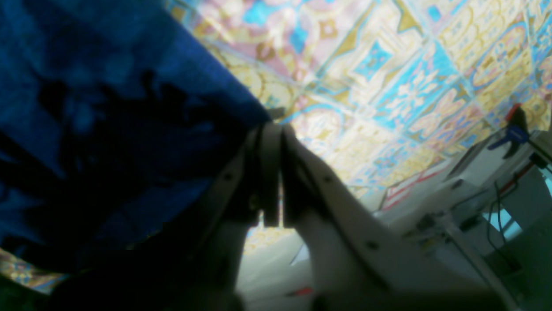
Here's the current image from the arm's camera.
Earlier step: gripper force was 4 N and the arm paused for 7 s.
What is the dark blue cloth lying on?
A patterned, tile-like surface
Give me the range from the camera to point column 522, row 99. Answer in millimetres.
The camera's distance to point column 522, row 99 comes out to 397 millimetres.
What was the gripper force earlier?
4 N
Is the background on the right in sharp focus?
No, the background on the right is blurry.
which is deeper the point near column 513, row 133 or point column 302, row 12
When the point near column 513, row 133 and point column 302, row 12 are compared by camera distance, the farther is the point near column 513, row 133.
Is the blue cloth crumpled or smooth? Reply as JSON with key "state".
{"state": "crumpled"}
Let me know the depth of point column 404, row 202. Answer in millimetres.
The photo places point column 404, row 202 at a depth of 544 millimetres.
